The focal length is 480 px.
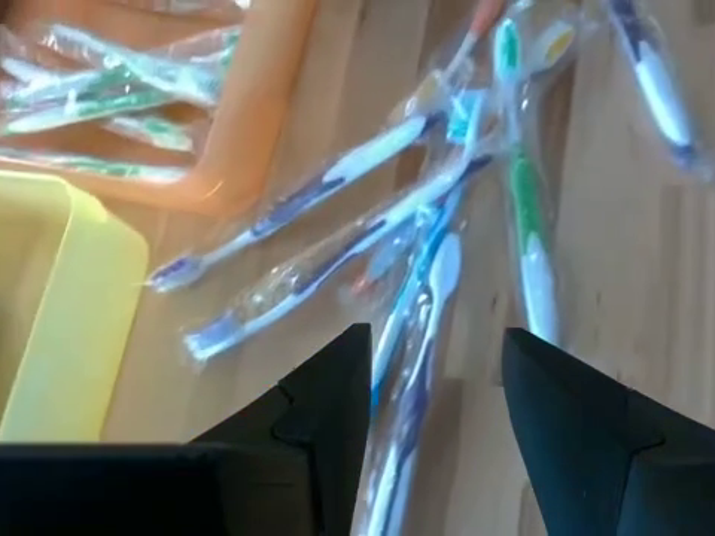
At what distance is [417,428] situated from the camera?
8.77 inches

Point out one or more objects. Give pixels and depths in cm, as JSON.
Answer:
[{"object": "blue-and-white toothbrush", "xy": [392, 337], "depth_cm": 23.1}]

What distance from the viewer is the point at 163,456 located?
0.035 metres

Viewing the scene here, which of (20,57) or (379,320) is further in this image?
(20,57)

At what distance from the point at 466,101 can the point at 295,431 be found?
0.727 feet

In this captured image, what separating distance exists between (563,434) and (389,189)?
19.8cm

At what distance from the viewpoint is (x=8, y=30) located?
0.358 meters

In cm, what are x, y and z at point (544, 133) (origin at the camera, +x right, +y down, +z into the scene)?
(9.9, -7.2, 24.9)

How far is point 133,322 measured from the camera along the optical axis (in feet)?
0.927

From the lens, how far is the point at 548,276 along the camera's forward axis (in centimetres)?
22.5

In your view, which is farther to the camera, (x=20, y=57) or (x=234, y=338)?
(x=20, y=57)

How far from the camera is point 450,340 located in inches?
9.27

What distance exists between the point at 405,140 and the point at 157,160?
0.151 m

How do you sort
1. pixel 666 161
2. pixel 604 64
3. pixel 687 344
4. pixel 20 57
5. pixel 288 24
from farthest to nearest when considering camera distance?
pixel 20 57 > pixel 288 24 > pixel 604 64 > pixel 666 161 > pixel 687 344

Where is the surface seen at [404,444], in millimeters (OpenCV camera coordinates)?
(22, 81, 220)

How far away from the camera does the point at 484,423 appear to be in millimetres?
222

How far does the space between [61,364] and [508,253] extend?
223 mm

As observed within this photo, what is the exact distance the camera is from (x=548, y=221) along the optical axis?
0.773 feet
